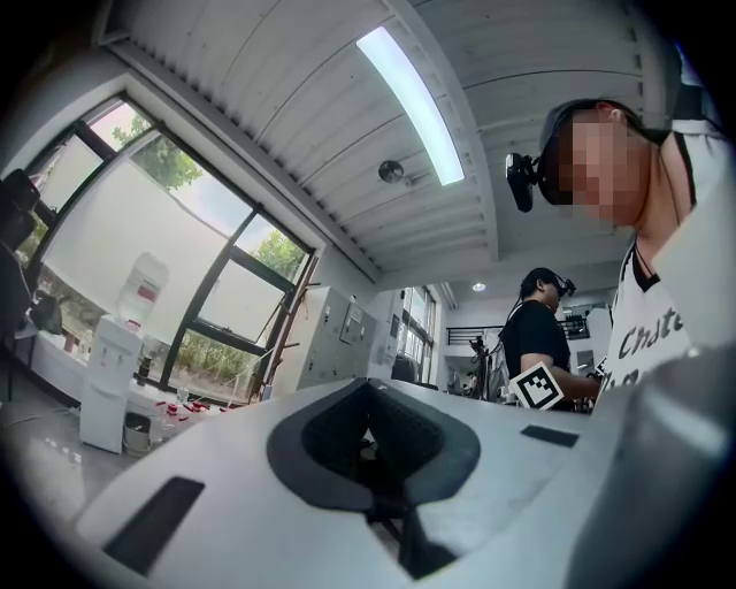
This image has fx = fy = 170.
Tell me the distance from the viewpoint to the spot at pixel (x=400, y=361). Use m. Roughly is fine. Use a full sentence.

The camera is separated from the spot at pixel (x=400, y=361) by 3.4 metres.

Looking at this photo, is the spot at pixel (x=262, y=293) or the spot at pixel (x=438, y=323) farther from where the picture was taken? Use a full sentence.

Measured from the camera, the farther of the spot at pixel (x=262, y=293) and the spot at pixel (x=438, y=323) is the spot at pixel (x=438, y=323).

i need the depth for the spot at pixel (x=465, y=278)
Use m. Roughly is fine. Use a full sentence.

The distance between the lens and the spot at pixel (x=465, y=278) is 2.3 metres.

